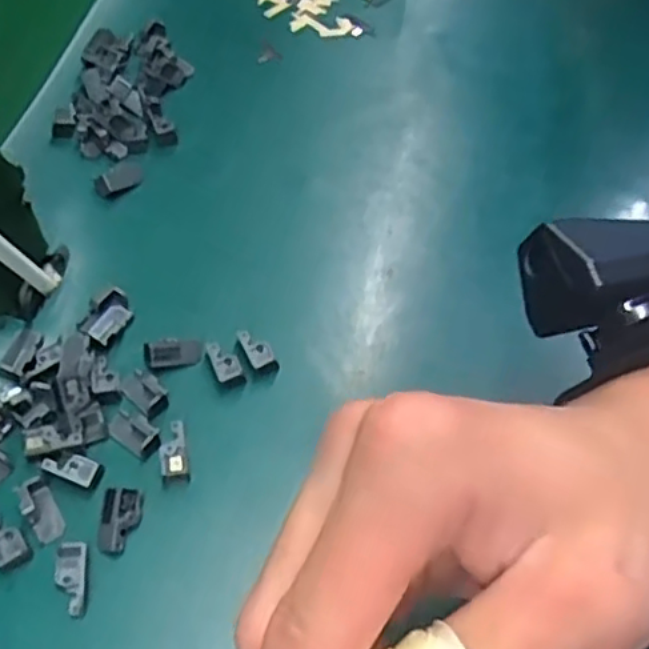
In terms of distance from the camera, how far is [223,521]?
0.908 feet

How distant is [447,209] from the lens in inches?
14.60

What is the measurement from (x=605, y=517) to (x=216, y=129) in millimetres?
296

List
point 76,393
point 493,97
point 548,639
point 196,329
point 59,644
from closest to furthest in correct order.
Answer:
point 548,639, point 59,644, point 76,393, point 196,329, point 493,97

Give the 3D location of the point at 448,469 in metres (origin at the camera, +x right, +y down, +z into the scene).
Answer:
(0.025, 0.029, 0.156)

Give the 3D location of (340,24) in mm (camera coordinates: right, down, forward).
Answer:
(9, -177, 453)

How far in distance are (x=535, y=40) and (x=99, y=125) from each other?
0.249 meters

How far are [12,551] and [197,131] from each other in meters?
0.224

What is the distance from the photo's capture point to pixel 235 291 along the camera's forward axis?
0.338m

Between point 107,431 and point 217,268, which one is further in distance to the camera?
point 217,268

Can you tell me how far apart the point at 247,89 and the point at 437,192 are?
0.401 ft

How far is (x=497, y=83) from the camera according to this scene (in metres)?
0.424

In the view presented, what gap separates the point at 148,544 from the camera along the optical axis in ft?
0.883

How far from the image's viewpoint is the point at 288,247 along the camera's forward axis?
0.355m

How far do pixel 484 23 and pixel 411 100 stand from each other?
0.083m

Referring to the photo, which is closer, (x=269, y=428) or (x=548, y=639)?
(x=548, y=639)

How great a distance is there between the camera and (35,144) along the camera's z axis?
37.5 centimetres

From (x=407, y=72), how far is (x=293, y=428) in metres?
0.228

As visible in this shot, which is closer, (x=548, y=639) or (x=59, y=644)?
(x=548, y=639)

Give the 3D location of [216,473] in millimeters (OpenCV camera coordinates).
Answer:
(-40, 56, 286)

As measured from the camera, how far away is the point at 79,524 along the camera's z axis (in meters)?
0.271

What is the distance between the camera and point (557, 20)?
0.453 metres

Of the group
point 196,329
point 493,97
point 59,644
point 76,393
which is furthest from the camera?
point 493,97
